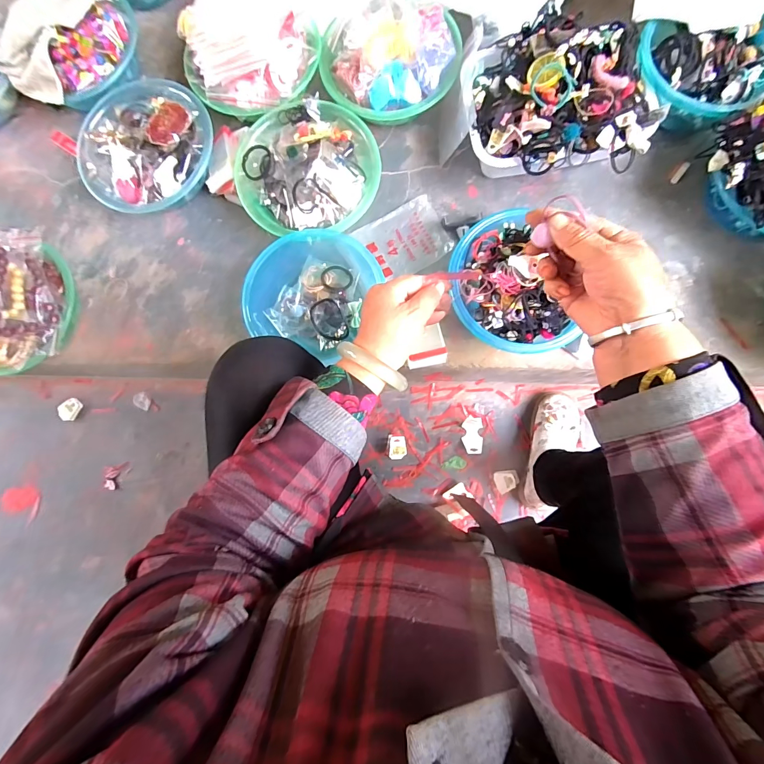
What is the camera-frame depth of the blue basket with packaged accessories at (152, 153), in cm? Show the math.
Opposite edges: (76, 145), (213, 145)
Real size across the line of sight ≈ 24.1 cm
Size in the image = 213 - 76 = 137 px
Focal length ≈ 360 px
Distance = focal length · real size / size in the image = 360 · 24.1 / 137 = 63.3 cm
